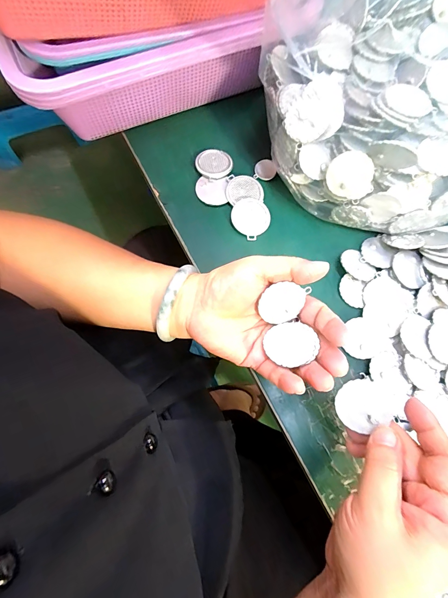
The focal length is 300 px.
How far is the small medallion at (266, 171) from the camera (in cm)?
32.8
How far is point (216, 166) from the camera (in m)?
0.324
